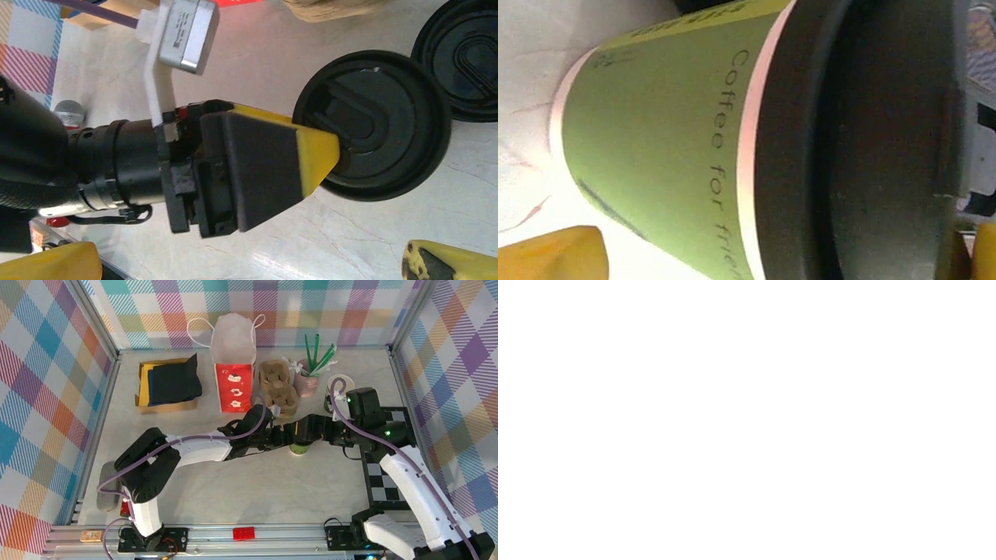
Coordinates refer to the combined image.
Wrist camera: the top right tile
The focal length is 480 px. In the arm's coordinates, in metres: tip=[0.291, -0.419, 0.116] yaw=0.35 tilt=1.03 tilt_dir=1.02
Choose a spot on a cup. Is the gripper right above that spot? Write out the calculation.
Cup: pixel (680, 141)
Spot straight below the gripper: (787, 250)
Gap right in the picture ≈ -0.015 m
Gap up in the picture ≈ 0.021 m
Picture right, in the arm's axes = (cos(yaw), sin(yaw)) = (cos(0.35), sin(0.35)) = (0.939, 0.343)
Picture up, in the arm's axes = (-sin(yaw), cos(yaw)) = (-0.343, 0.939)
Move = gap right × picture right + gap up × picture up = -0.015 × (0.939, 0.343) + 0.021 × (-0.343, 0.939) = (-0.021, 0.015) m
Goal = tip + move = (0.291, -0.419) + (-0.021, 0.015) = (0.270, -0.404) m
Distance to move = √((-0.021)² + 0.015²) = 0.026 m
Lined up (within 0.02 m)? 0.026 ≥ 0.02, so no
